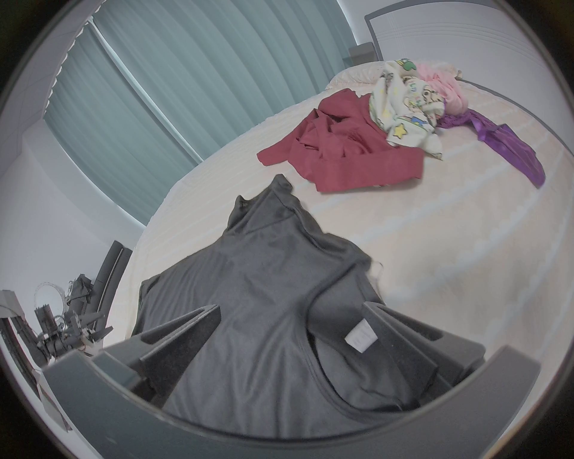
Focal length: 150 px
Q: What is the depth value of pixel <178, 104> (meters)?
A: 0.937 m
Q: Judge whether pixel <256, 284> lies more than 0.4 m away from the camera.
A: no
Q: Compare pixel <384, 143> with pixel <152, 246>: which one is closer to the camera?
A: pixel <384, 143>
Q: depth from camera for pixel <345, 310>
[meters]
A: 0.134 m
Q: Give the depth of pixel <231, 356> relative to the camera. [meters]
A: 0.151 m
